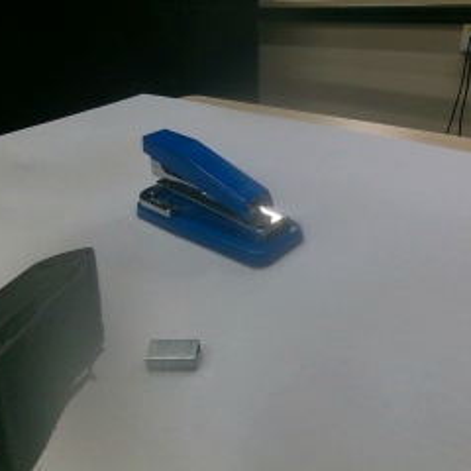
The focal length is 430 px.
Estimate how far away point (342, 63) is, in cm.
152.3
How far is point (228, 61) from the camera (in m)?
1.31
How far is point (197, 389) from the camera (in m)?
0.19
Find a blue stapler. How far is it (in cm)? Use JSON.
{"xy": [207, 203], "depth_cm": 29.6}
